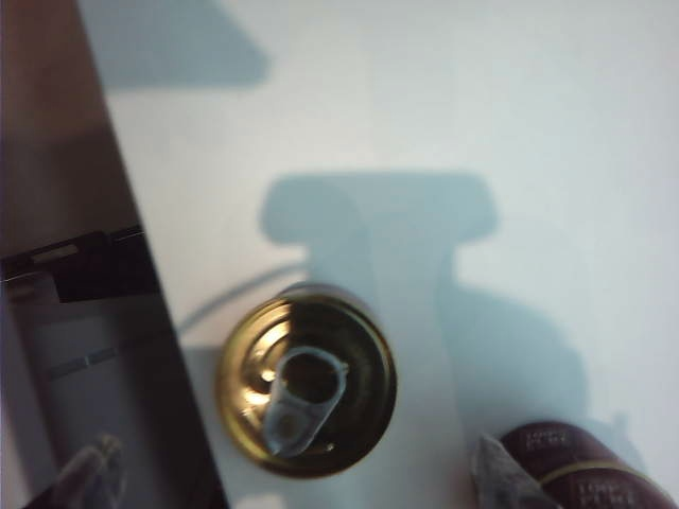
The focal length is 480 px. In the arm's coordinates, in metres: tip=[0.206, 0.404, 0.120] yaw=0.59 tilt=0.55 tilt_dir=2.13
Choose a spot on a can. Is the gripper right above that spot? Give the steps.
Can: at (308, 373)
Where the gripper would land: (315, 379)
Offset right in the image ≈ -0.002 m
Offset up in the image ≈ 0.001 m
Image right, in the arm's axes = (cos(yaw), sin(yaw)) = (cos(0.59), sin(0.59)) = (0.831, 0.556)
Image up, in the arm's axes = (-sin(yaw), cos(yaw)) = (-0.556, 0.831)
Move = offset right * image right + offset up * image up = -0.002 * (0.831, 0.556) + 0.001 * (-0.556, 0.831) = (-0.002, 0.000) m
New position = tip + move = (0.206, 0.404) + (-0.002, 0.000) = (0.204, 0.404) m
Distance to move = sqrt((-0.002)^2 + 0.000^2) = 0.002 m
Lined up (within 0.02 m)? 0.002 < 0.02, so yes
